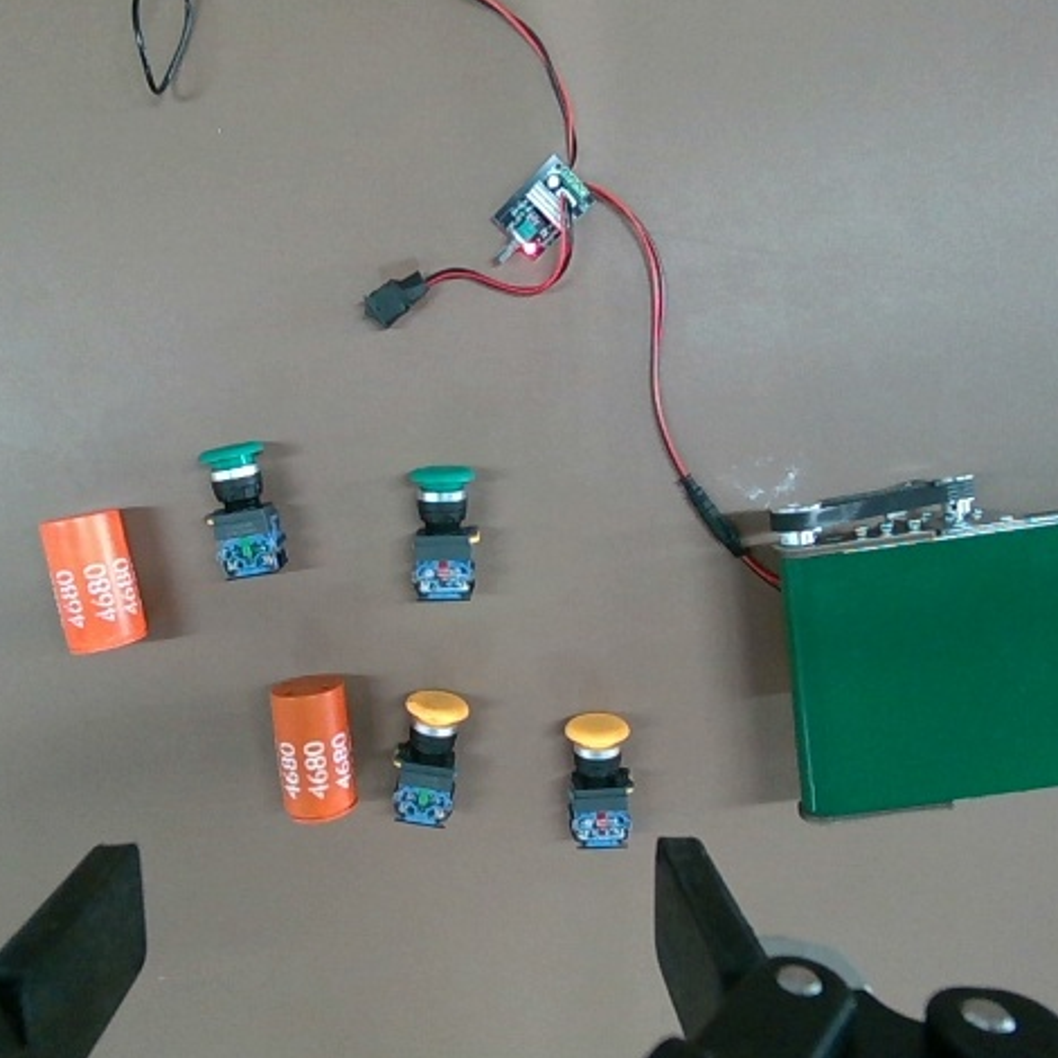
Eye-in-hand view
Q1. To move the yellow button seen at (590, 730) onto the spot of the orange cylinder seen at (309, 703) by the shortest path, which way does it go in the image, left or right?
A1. Left

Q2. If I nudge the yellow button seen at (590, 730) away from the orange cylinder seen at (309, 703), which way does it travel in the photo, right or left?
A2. Right

